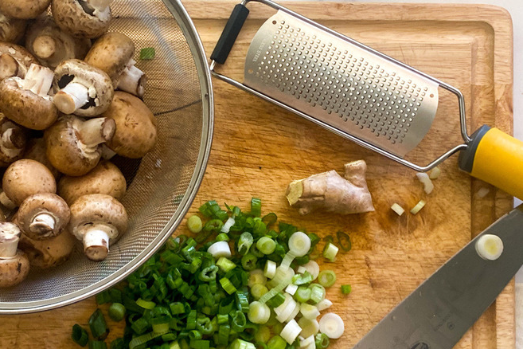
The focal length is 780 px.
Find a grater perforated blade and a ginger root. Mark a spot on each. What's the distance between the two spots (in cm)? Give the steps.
Grater perforated blade: at (341, 84), depth ≈ 54.2 cm
Ginger root: at (333, 191), depth ≈ 53.6 cm
Gap across the image ≈ 7.5 cm
Depth gap = 54.2 - 53.6 = 0.6 cm
Straight-line distance = sqrt(gap across the image^2 + depth gap^2) = sqrt(7.5^2 + 0.6^2) = 7.5 cm
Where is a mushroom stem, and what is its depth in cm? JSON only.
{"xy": [96, 131], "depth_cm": 48.1}
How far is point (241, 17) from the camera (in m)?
0.547
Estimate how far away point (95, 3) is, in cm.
48.9
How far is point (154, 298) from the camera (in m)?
0.540
